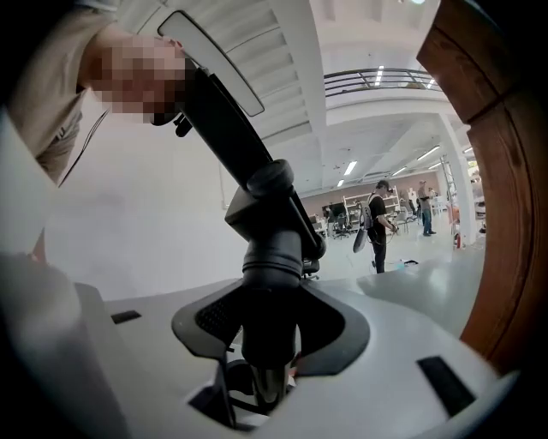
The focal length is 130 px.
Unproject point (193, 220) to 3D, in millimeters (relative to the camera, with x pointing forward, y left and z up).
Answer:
(956, 654, -23)

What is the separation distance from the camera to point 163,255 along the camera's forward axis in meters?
0.677

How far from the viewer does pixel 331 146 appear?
105.06 inches

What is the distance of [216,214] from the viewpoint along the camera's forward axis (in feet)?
3.938

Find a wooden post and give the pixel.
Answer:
[504,171]

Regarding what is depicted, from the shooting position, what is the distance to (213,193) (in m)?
1.212

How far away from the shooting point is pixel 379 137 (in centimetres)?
229.3

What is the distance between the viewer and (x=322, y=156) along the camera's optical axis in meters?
3.001

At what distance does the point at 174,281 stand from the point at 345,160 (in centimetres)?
459.2

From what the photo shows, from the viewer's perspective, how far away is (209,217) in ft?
3.656

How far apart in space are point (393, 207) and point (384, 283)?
513.6 centimetres

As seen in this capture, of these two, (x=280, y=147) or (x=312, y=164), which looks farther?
(x=312, y=164)

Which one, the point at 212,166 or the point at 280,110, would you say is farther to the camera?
the point at 280,110

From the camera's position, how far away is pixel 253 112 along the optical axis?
1.139m

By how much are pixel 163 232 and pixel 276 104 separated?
1.941 metres

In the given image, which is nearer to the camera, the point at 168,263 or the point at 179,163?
the point at 168,263

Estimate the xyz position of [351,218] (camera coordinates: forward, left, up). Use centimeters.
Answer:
(520.8, -340.4, -1.3)

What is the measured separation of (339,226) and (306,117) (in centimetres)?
480.2
